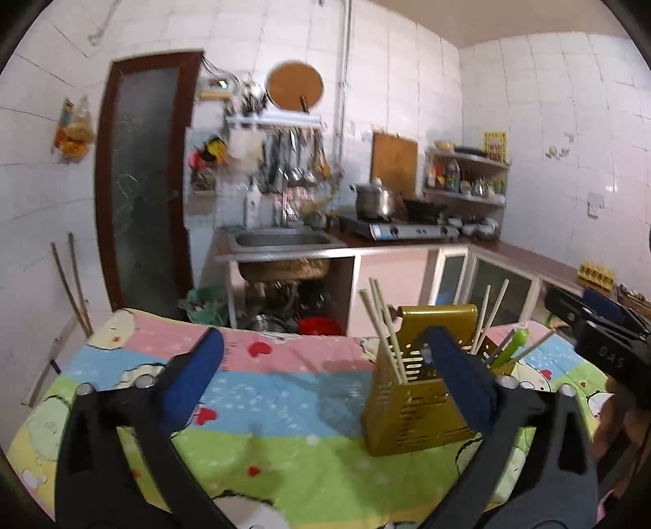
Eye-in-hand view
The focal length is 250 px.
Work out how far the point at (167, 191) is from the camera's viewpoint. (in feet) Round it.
4 ft.
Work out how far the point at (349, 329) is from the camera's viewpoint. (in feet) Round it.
4 ft.
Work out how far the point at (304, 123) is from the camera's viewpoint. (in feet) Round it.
4 ft.
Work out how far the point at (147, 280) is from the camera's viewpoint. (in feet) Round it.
4 ft.
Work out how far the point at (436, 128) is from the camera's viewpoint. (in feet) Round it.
6 ft.
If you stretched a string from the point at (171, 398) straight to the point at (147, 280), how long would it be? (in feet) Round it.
5 ft.
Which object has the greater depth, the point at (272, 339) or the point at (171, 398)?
The point at (272, 339).
